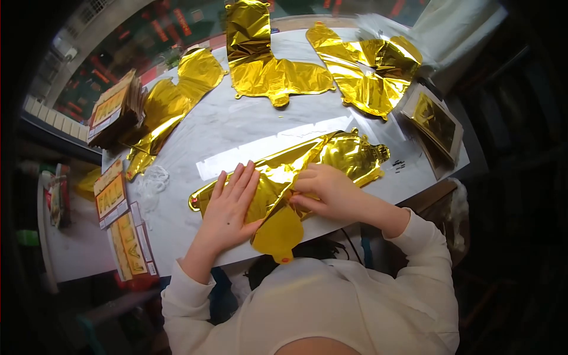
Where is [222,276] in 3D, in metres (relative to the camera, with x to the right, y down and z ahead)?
(-0.317, 0.412, 0.739)

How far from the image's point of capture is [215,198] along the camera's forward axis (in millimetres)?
338

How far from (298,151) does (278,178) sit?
0.228ft

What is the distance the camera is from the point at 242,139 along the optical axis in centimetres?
37.8

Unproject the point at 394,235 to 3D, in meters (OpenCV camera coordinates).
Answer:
(0.185, 0.083, 0.279)

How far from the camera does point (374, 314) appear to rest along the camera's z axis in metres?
0.20

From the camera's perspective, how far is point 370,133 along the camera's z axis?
0.38 m

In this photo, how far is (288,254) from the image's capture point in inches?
14.07

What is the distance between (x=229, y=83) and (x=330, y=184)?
1.185 feet

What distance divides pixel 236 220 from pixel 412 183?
15.91 inches

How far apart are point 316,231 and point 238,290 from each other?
0.35 meters

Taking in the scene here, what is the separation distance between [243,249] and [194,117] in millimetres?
330

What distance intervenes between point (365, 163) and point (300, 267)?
289 mm

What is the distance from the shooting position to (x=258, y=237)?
1.091 ft

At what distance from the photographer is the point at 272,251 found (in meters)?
0.35

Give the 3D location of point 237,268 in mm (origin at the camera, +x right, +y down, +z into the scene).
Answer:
(-165, 251, 515)

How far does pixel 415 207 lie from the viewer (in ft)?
2.23

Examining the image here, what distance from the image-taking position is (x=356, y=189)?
28.4cm
